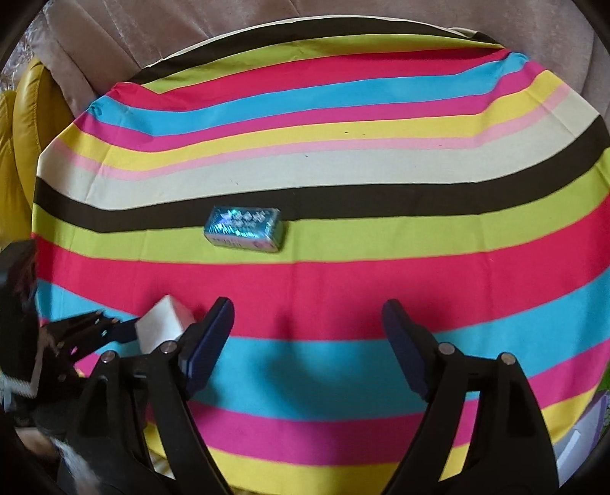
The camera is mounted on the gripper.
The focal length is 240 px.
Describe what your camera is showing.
My open black gripper is above a surface covered with a brightly striped cloth, where a small shiny blue packet lies, while another black mechanical device on the left is by a white block-shaped object.

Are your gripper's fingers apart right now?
Yes, there is a wide gap between them.

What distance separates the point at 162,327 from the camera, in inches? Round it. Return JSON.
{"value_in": 5}

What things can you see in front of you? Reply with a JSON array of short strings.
["multicoloured striped cloth", "small shiny blue packet", "white block-shaped object", "black gripper fingers", "another black gripper or mechanical device", "shiny yellow object", "pinkish-grey fabric"]

